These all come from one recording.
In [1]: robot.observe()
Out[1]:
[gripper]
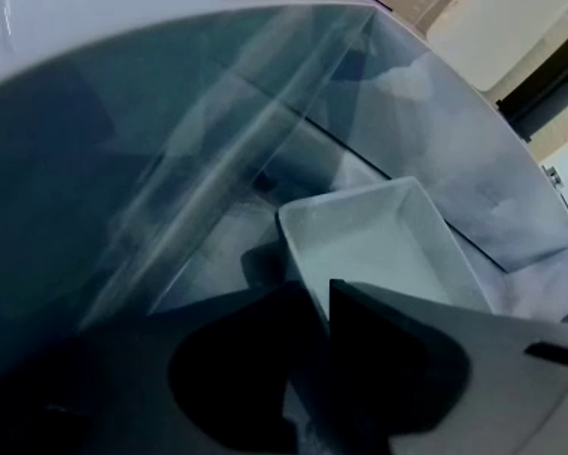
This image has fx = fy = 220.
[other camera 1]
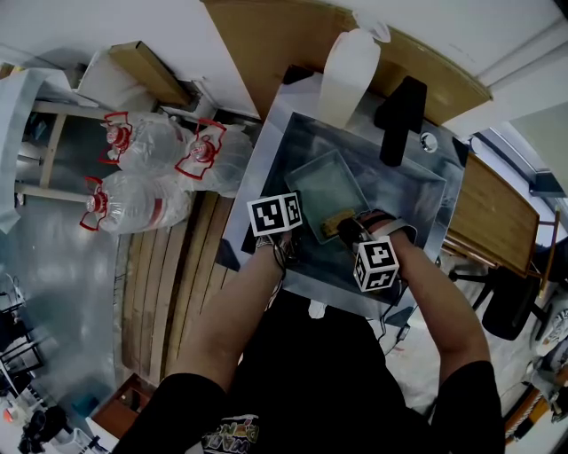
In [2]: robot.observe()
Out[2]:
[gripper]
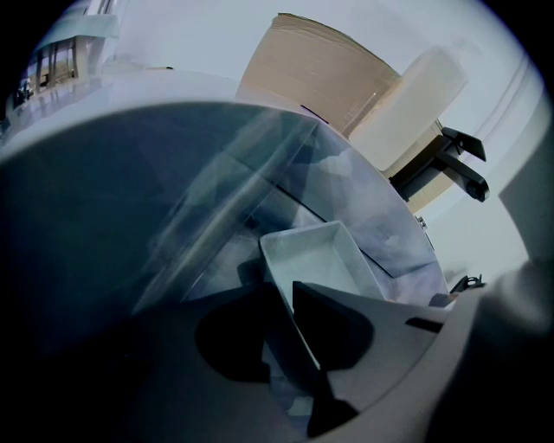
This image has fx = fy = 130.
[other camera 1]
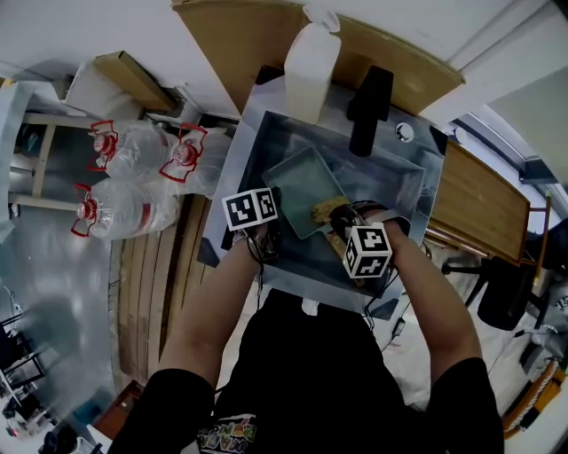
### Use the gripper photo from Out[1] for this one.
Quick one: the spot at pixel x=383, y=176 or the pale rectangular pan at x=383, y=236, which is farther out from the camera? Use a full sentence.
Seen from the camera, of the pale rectangular pan at x=383, y=236 and the spot at pixel x=383, y=176 the further one is the spot at pixel x=383, y=176.

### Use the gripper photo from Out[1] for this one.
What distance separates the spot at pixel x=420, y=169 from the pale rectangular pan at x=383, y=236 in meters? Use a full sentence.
The vector from the spot at pixel x=420, y=169 to the pale rectangular pan at x=383, y=236 has a length of 0.090 metres.

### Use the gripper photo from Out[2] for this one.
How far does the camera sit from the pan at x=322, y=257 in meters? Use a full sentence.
The distance between the lens and the pan at x=322, y=257 is 0.190 metres.

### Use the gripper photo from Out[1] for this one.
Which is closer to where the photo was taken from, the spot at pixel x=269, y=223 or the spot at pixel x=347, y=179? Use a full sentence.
In the comparison between the spot at pixel x=269, y=223 and the spot at pixel x=347, y=179, the closer to the camera is the spot at pixel x=269, y=223.

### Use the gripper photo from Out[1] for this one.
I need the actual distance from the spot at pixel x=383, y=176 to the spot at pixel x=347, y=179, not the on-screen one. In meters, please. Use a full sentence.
Going straight from the spot at pixel x=383, y=176 to the spot at pixel x=347, y=179 covers 0.057 metres.

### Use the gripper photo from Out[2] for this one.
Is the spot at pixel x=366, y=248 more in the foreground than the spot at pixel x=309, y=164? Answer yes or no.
no

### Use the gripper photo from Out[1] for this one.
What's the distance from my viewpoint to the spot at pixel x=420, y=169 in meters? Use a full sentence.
The spot at pixel x=420, y=169 appears at a camera distance of 0.209 metres.

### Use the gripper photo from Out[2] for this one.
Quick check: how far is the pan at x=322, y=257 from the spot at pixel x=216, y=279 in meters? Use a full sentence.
The actual distance between the pan at x=322, y=257 and the spot at pixel x=216, y=279 is close to 0.148 metres.

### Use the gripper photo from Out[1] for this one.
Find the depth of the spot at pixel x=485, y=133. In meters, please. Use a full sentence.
The range from the camera to the spot at pixel x=485, y=133 is 0.145 metres.

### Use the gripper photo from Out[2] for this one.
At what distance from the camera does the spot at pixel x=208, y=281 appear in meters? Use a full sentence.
The estimated depth of the spot at pixel x=208, y=281 from the camera is 0.108 metres.

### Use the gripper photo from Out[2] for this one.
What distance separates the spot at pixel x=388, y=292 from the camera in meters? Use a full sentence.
The camera is separated from the spot at pixel x=388, y=292 by 0.236 metres.

